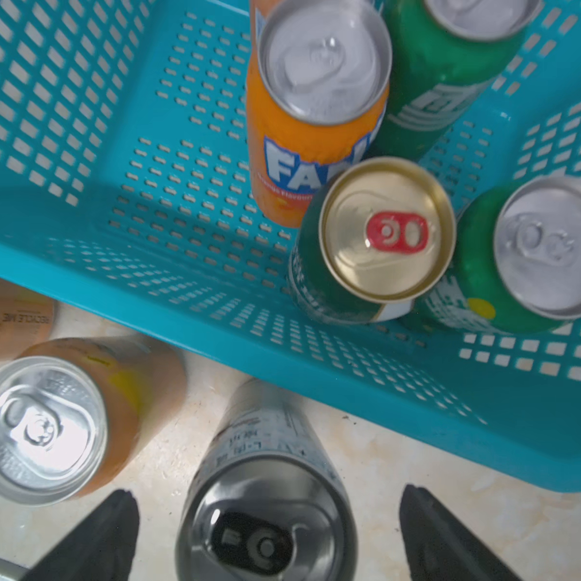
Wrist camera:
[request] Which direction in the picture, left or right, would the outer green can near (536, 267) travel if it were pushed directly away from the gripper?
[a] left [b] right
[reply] b
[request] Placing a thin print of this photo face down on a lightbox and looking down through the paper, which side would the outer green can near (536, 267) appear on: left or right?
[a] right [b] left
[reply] b
